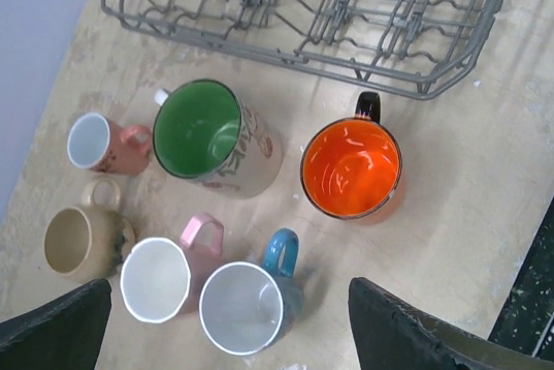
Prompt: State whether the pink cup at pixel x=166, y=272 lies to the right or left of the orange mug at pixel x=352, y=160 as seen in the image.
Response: left

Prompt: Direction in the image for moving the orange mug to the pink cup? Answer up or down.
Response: down

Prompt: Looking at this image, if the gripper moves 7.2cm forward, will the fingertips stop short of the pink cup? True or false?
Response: true

